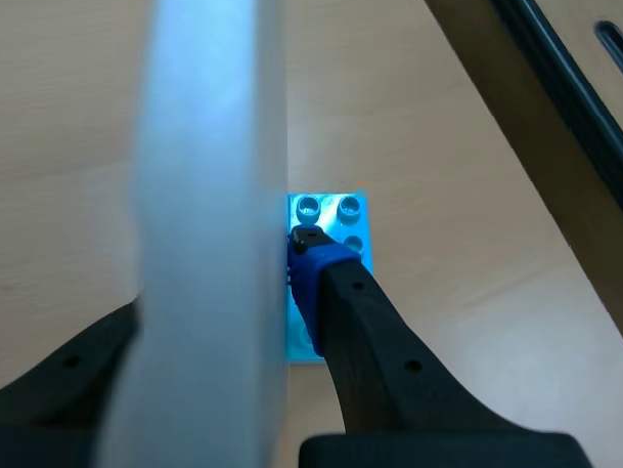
Which has the larger distance to the camera, the surface at column 25, row 67 or the surface at column 564, row 40?
The surface at column 564, row 40.
The surface at column 328, row 42 closer than the surface at column 368, row 297?
Nope.
How far is the surface at column 564, row 40 located from the surface at column 337, row 163? A rough figure will do.
Approx. 0.21 m.
Would the surface at column 128, row 131 be farther from the viewpoint than the surface at column 308, row 288?
Yep.
